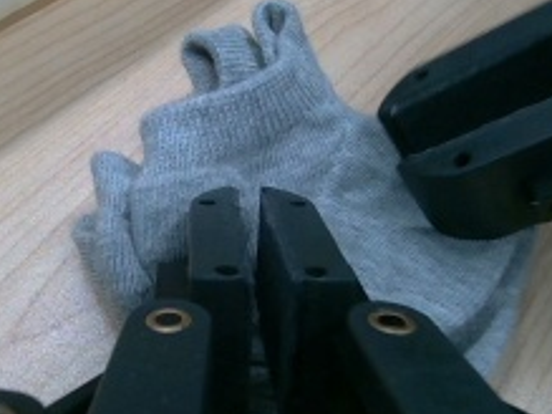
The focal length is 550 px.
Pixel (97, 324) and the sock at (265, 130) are 5.4 cm apart.
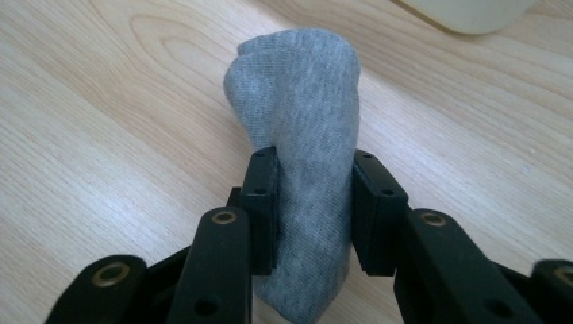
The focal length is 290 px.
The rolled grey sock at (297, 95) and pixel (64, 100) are 12.2 cm apart.
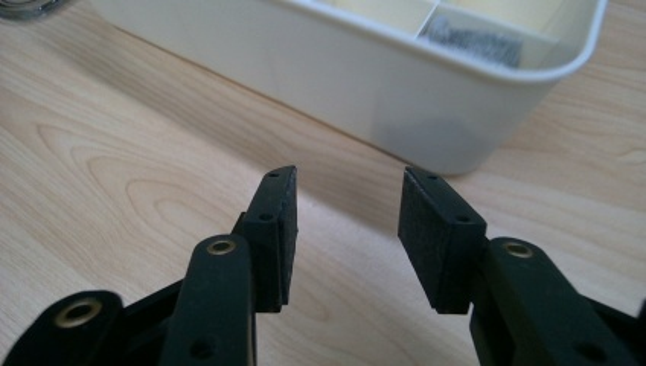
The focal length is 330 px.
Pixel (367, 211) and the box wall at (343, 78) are 6.4 cm apart.
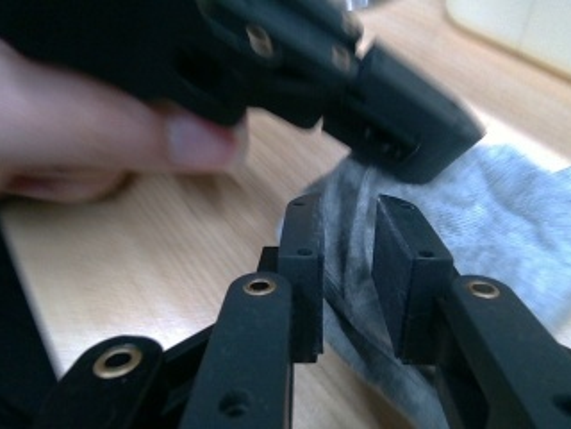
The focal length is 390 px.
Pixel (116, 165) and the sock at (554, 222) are 10.5 cm apart.
